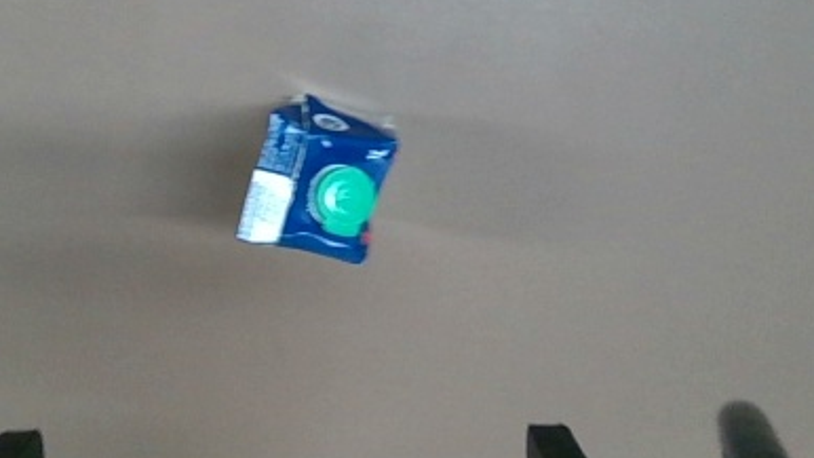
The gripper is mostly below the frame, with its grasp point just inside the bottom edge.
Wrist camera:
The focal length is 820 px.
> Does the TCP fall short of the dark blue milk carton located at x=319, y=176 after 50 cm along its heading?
no
